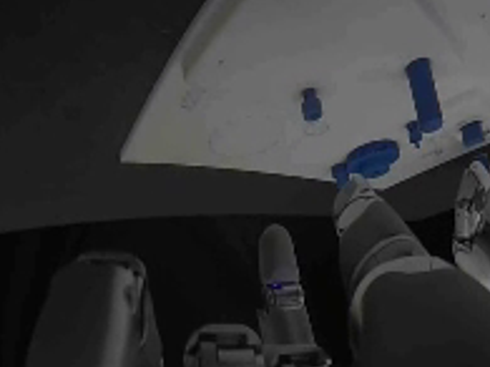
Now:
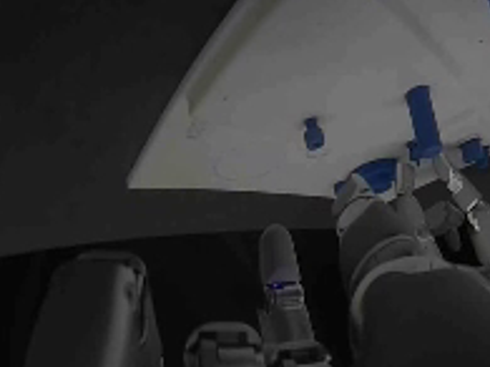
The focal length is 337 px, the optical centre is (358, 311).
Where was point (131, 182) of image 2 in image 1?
[124, 155]
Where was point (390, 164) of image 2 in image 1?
[390, 146]
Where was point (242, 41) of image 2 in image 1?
[239, 0]
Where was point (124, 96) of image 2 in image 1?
[118, 62]
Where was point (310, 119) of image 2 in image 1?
[308, 90]
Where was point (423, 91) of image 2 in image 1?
[424, 65]
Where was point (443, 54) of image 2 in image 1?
[445, 26]
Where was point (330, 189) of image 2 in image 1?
[328, 172]
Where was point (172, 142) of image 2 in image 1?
[166, 112]
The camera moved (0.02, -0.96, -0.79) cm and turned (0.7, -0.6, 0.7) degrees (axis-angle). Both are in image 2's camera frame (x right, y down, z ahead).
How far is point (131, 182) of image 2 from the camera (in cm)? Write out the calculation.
Match in image 1: (124, 155)
Lens distortion: too large to triangulate
Estimated depth ≈ 22.2 cm
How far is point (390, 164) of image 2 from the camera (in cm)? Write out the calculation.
Match in image 1: (390, 146)
Lens distortion: too large to triangulate
Estimated depth ≈ 34.9 cm
